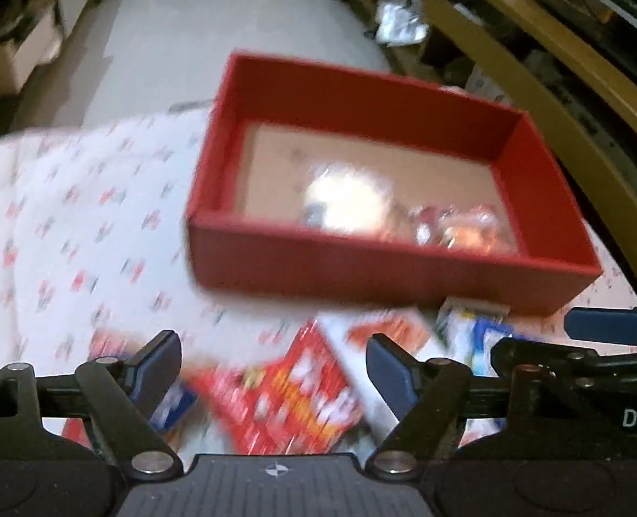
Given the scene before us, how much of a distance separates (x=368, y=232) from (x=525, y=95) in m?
0.462

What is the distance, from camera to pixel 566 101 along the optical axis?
49.9 centimetres

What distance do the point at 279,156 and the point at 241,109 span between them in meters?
0.060

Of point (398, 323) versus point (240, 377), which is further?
point (398, 323)

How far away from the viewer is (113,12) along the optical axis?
107.5 cm

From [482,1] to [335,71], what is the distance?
56.5cm

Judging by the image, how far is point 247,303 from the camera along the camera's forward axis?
25.7 cm

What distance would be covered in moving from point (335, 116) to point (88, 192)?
22.3cm

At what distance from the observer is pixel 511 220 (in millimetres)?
357

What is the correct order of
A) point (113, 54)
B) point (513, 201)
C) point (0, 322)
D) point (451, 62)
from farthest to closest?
1. point (113, 54)
2. point (451, 62)
3. point (513, 201)
4. point (0, 322)

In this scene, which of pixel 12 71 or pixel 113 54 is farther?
pixel 113 54

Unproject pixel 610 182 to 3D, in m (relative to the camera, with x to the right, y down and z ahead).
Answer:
(0.365, -0.089, 0.409)

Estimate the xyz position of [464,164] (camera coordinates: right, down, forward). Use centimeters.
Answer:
(14.9, -9.4, 39.1)

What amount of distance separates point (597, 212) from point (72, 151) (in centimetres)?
58.4

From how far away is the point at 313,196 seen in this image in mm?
262

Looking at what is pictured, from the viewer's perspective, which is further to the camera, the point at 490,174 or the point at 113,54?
the point at 113,54

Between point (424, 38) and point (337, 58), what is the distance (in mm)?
321

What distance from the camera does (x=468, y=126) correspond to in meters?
0.367

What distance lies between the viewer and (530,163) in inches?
13.57

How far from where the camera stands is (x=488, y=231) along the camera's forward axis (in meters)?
0.297

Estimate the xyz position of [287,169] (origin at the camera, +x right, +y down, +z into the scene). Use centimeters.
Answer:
(-2.5, -7.3, 33.3)

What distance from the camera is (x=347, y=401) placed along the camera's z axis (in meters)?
0.206

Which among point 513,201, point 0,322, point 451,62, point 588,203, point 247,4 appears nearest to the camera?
point 0,322
